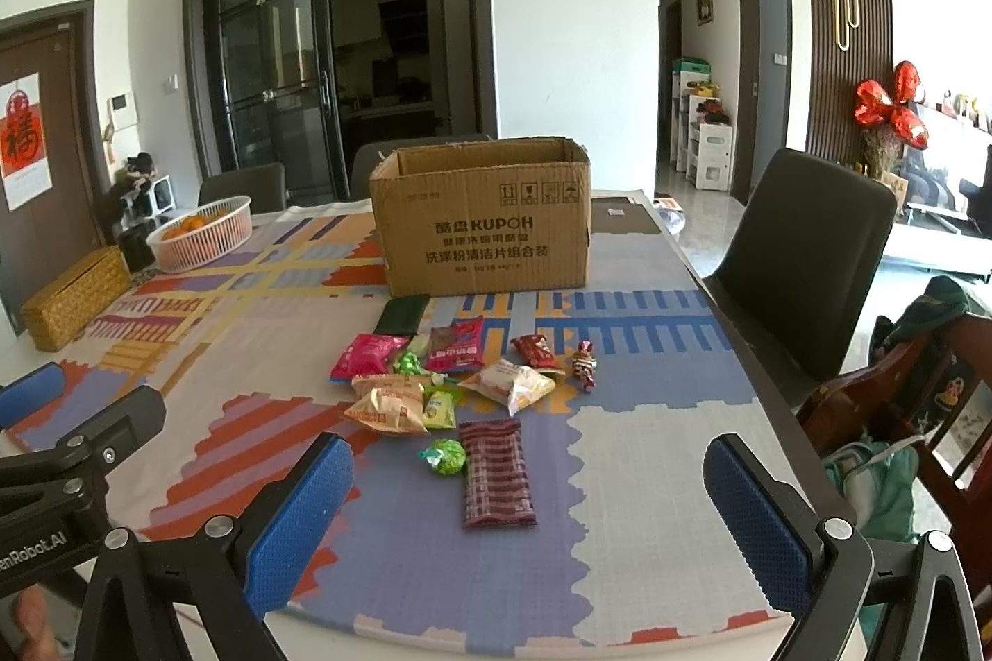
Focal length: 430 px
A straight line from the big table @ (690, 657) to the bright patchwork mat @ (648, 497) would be 0.11 m long.
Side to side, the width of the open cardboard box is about 0.23 m.
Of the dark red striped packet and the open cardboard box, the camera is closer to the dark red striped packet.
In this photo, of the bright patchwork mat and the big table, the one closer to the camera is the big table.
